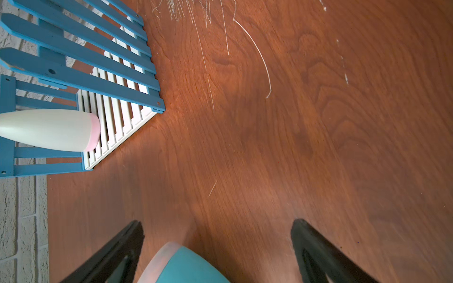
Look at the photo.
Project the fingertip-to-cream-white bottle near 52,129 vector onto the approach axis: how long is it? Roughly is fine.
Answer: 0.22 meters
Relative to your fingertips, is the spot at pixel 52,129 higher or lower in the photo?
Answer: higher
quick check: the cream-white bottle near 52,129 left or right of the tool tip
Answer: left
